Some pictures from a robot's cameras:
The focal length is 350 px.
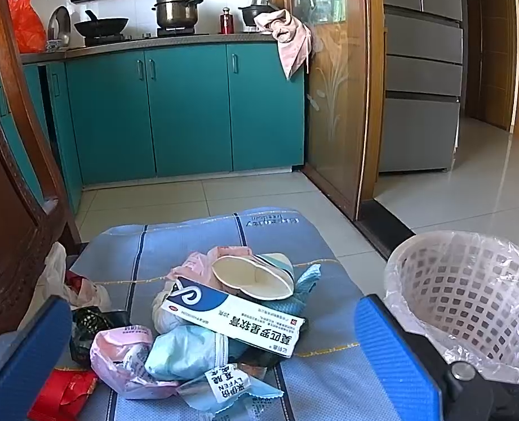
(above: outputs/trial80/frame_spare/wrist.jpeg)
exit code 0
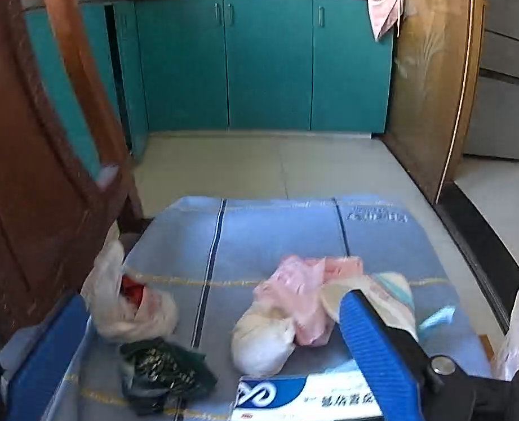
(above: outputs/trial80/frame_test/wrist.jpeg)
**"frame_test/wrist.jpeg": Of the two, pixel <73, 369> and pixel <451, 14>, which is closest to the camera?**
pixel <73, 369>

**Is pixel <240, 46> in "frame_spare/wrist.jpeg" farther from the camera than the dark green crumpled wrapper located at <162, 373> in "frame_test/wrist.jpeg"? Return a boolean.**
true

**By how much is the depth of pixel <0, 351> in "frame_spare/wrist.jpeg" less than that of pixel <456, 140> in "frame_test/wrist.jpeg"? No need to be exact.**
1.1 m

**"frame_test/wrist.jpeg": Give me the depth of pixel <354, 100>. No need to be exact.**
~1.7 m

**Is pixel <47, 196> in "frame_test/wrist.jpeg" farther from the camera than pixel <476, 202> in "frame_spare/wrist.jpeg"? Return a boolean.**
false

